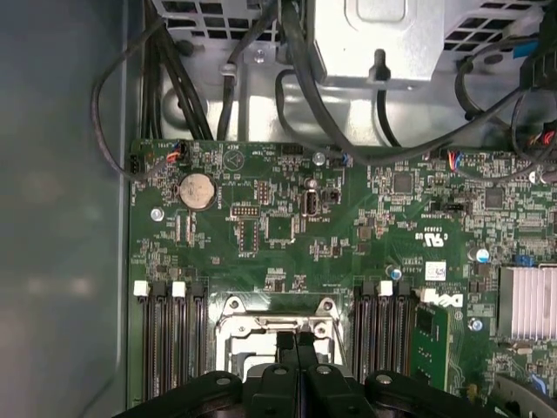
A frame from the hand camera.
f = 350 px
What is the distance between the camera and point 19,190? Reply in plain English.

Close to 4.3 inches.

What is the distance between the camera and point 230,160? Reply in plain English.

Close to 8.0 inches.

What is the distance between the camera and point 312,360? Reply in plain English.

Close to 4.9 inches.

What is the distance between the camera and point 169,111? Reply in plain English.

Close to 8.5 inches.

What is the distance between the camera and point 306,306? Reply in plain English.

Close to 8.2 inches.

